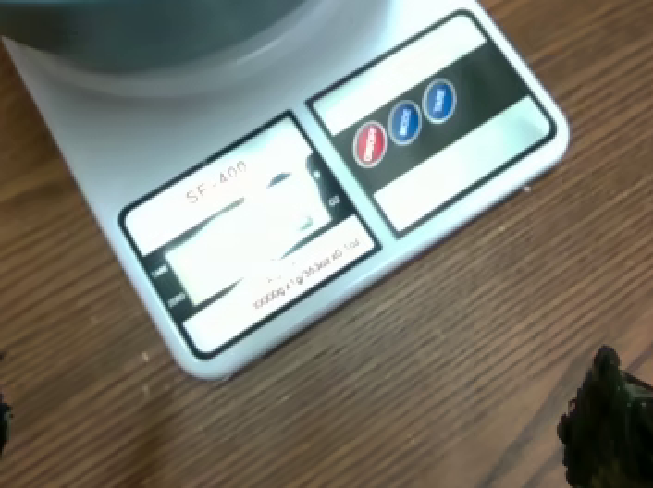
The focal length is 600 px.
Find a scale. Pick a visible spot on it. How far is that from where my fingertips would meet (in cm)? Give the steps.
Where the fingertips would meet: pixel (292, 395), depth: about 9.5 cm
Scale: pixel (282, 163), depth: about 20.0 cm
Ahead = object depth - fingertip depth = 20.0 - 9.5 = 10.5 cm
Right of the fingertips: about -0.4 cm
Down from the fingertips: about -4.0 cm
Distance = sqrt(ahead^2 + right^2 + down^2) = sqrt(10.5^2 + (-0.4)^2 + (-4.0)^2) = 11.2 cm
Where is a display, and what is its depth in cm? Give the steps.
Location: (245, 235)
Edges: (157, 290), (331, 178)
Apparent size = sqrt((331 - 157)^2 + (290 - 178)^2) = 207 px
Real size: about 6.7 cm
Depth = focal length * real size / apparent size = 600 * 6.7 / 207 = 19.4 cm
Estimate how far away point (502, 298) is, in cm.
20.0
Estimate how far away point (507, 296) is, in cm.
20.0
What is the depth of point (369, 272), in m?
0.19
